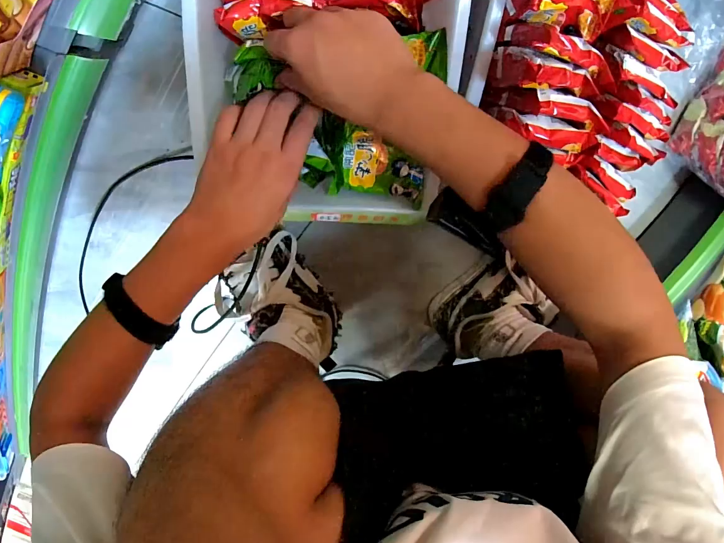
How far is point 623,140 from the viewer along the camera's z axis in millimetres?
305

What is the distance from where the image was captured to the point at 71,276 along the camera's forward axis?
0.482m

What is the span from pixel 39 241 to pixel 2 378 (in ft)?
0.873

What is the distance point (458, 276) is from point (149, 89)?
19.82 inches

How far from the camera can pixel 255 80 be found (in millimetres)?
309

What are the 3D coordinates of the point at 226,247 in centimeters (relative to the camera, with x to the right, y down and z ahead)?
(-11.6, -2.1, 31.6)

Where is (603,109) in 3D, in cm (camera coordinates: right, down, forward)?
(23.8, -15.7, 29.5)

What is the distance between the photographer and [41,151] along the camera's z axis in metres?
0.232

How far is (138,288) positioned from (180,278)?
0.128ft

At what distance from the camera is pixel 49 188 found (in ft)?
0.872

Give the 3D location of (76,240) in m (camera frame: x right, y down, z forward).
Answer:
(-0.414, -0.054, 0.452)

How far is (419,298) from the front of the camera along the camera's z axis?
61.3cm

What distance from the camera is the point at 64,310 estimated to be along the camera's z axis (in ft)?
1.663

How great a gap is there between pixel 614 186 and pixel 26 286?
2.181 ft

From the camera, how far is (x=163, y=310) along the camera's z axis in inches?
11.71

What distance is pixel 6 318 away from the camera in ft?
0.999

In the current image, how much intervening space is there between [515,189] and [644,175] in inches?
19.42

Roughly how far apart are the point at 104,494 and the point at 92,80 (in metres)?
0.311
